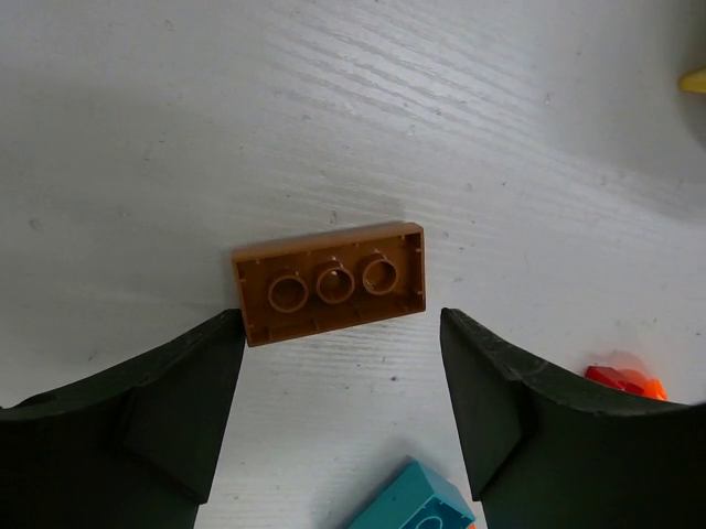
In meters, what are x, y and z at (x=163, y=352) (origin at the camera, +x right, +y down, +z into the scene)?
(-0.046, 0.020, 0.103)

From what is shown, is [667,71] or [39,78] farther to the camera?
[667,71]

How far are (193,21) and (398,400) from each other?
0.15 metres

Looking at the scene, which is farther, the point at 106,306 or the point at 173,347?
the point at 106,306

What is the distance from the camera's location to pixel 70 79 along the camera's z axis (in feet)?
0.38

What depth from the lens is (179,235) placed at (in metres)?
0.14

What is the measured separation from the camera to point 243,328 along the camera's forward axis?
0.15 meters

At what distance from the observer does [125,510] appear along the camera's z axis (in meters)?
0.08

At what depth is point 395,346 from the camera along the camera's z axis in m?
0.17

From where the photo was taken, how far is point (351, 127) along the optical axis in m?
0.14

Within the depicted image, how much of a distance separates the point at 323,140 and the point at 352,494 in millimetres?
153

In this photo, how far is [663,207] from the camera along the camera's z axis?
189 millimetres

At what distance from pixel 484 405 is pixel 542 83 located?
11.8cm

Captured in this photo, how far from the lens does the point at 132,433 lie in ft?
0.26

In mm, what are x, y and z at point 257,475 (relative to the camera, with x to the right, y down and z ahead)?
(-40, 84, 175)

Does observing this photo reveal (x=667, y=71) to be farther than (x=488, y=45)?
Yes

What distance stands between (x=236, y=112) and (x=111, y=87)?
34mm

